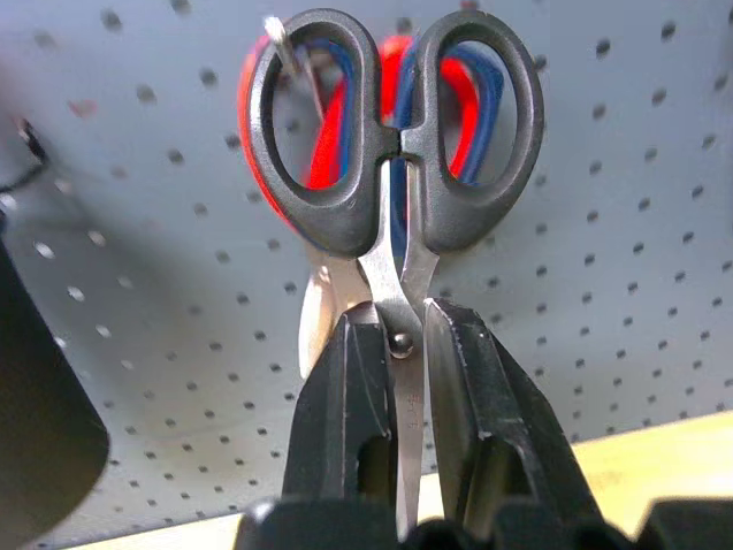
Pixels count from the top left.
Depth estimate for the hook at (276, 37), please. 9.5 cm
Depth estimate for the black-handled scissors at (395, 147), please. 9.8 cm
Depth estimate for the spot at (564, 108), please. 18.7 cm
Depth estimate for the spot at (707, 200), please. 21.9 cm
